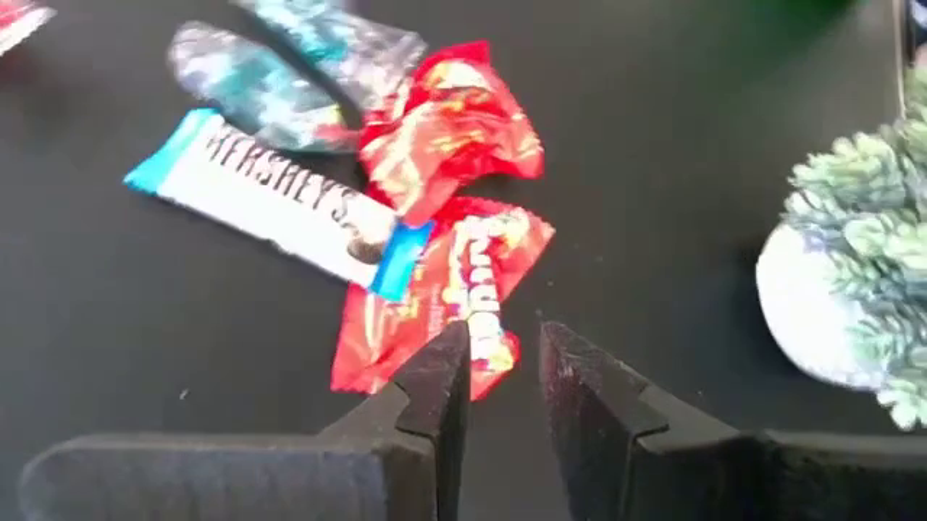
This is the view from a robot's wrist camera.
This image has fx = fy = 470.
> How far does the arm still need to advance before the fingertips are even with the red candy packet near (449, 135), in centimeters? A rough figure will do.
It's 9 centimeters.
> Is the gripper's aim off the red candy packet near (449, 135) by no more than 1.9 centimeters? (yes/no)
no
